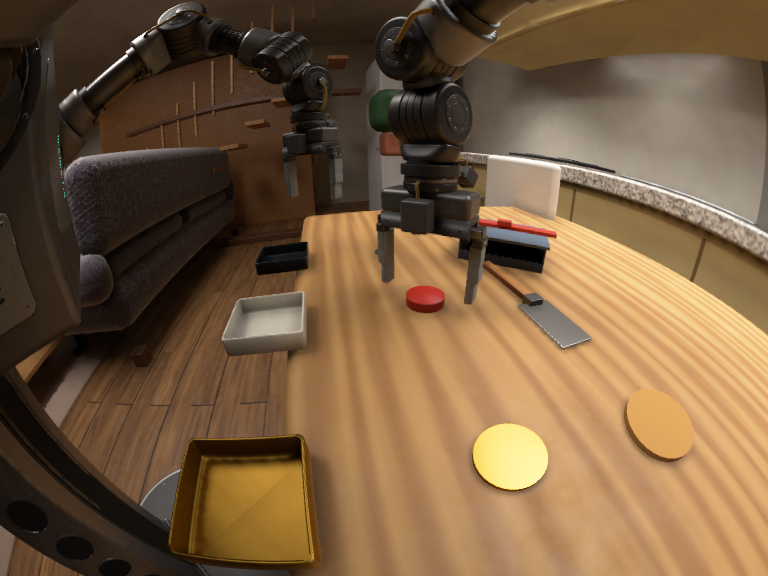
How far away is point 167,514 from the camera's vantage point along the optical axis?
42.7 centimetres

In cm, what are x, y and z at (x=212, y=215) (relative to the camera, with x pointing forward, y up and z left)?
(261.7, 76.3, 180.6)

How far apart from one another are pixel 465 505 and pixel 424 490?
0.030 m

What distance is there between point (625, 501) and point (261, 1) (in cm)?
432.4

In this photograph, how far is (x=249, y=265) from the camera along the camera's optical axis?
2.550m

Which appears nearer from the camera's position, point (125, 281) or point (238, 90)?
point (125, 281)

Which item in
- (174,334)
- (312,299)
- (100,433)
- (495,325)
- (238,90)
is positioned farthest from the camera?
(238,90)

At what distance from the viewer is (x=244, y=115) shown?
128.61 inches

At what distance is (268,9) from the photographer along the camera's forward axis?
2.224 metres

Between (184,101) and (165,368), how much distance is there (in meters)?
3.944

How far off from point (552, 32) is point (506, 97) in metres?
1.432

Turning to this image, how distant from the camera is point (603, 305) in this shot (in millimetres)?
360

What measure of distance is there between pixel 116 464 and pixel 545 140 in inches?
138.06

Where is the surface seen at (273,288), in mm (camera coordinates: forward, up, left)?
(2110, -4, 847)

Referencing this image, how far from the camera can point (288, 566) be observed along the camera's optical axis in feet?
0.321

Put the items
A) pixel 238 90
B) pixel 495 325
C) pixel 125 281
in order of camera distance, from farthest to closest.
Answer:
pixel 238 90 → pixel 125 281 → pixel 495 325

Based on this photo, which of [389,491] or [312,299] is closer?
[389,491]

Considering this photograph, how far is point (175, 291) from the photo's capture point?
82.61 inches

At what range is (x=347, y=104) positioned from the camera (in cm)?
437.4

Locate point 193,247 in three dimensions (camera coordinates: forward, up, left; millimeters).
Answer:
(2099, 348, 1635)

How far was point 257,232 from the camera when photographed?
360.1cm

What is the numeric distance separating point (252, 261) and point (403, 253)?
2483 mm

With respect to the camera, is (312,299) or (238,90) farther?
(238,90)
